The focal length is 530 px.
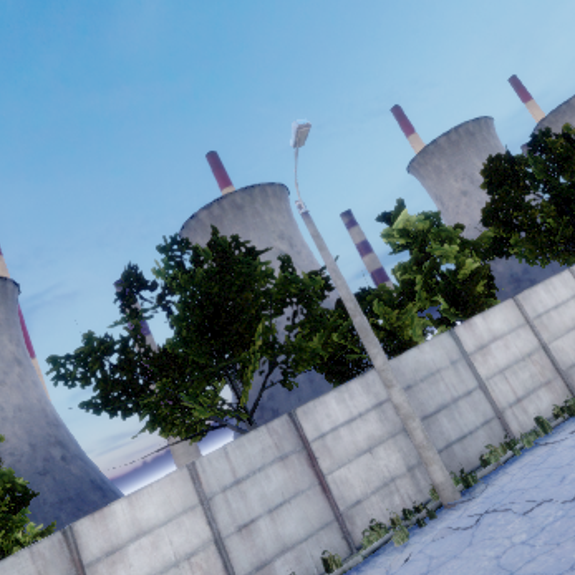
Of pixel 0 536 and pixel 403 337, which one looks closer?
pixel 0 536

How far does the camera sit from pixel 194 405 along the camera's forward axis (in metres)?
16.7

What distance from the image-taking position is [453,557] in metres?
10.9

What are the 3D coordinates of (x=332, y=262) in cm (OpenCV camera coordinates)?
(131, -79, 1514)

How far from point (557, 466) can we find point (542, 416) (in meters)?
3.31

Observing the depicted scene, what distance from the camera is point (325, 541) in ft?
46.6

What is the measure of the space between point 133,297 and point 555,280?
588 inches

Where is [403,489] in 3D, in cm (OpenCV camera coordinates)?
(318, 534, 1506)

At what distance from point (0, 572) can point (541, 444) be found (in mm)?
13135

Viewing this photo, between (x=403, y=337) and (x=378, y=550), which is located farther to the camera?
(x=403, y=337)

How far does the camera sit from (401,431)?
15.5 m

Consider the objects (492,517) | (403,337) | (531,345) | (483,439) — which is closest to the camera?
(492,517)

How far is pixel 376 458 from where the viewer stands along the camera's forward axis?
15139mm

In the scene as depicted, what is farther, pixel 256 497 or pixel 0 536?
pixel 0 536

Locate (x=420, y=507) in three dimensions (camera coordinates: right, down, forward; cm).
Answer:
(344, 553, 1435)

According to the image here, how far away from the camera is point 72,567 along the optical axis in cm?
1270

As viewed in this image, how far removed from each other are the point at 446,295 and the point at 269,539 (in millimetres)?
9508

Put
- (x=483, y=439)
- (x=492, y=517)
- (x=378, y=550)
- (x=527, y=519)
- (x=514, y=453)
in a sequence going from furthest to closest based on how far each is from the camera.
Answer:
(x=483, y=439) → (x=514, y=453) → (x=378, y=550) → (x=492, y=517) → (x=527, y=519)

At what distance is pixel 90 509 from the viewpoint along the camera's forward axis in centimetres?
8020

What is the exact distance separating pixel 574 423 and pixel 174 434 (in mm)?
12544

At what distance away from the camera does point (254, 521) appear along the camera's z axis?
14.0 m

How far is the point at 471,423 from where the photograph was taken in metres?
16.1

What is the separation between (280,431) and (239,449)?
118 centimetres
